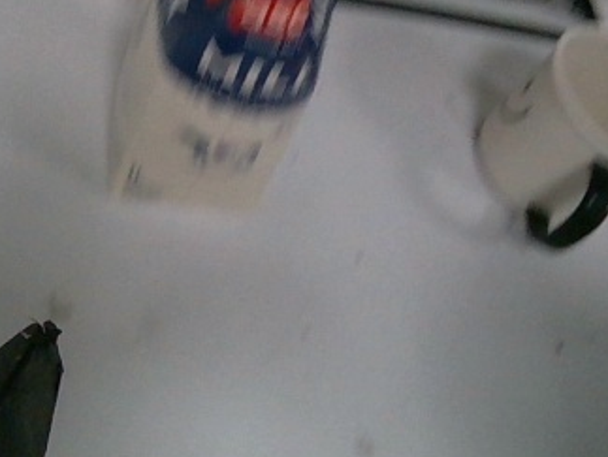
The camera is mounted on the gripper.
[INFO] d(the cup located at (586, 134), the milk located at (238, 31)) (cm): 21.8
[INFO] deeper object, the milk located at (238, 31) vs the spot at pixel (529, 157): spot at pixel (529, 157)
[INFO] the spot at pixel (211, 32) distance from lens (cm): 24.6
